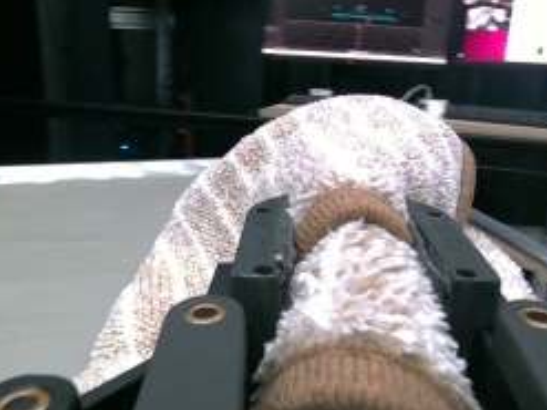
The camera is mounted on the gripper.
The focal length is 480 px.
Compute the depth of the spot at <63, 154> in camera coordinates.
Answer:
1496 millimeters
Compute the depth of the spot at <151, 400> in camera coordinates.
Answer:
57 millimeters
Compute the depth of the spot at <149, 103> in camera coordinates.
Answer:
2031 millimeters
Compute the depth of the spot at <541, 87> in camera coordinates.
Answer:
1434 millimeters
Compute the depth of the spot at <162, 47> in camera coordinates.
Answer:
1968 millimeters
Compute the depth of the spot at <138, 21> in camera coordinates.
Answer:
1936 millimeters
